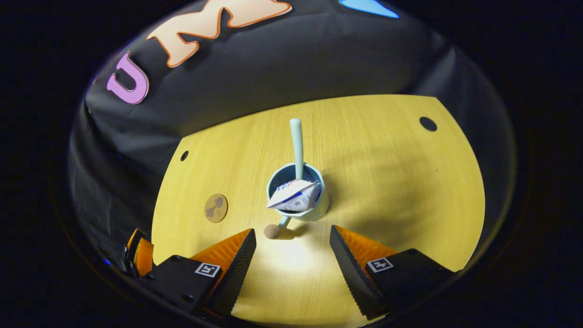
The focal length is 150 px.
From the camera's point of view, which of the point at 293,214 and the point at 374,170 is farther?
the point at 374,170

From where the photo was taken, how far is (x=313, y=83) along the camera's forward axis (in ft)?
1.148

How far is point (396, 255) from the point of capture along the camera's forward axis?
0.061 m

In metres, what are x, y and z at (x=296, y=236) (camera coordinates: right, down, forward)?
(0.008, 0.145, 0.236)

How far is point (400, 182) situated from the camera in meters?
0.223

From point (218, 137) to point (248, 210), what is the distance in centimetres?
32.3

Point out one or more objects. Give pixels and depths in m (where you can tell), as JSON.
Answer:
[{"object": "brown knob", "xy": [272, 232], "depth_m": 0.157}, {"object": "toothbrush", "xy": [297, 144]}, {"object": "toothpaste tube", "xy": [293, 195], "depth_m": 0.161}]

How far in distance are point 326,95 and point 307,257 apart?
0.454 m

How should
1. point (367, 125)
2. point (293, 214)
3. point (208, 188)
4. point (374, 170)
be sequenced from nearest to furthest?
1. point (293, 214)
2. point (374, 170)
3. point (367, 125)
4. point (208, 188)

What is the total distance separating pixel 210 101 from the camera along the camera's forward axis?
0.400 meters

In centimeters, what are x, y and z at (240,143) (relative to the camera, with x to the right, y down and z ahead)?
(-14.8, -6.8, 41.0)

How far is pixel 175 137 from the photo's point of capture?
485 mm

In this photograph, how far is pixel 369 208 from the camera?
0.221m

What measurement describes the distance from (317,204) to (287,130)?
0.264 m

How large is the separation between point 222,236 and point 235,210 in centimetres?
8.2

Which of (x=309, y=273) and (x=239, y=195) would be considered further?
(x=239, y=195)

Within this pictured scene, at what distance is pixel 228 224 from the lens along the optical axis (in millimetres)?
286

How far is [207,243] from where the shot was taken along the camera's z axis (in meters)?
0.273
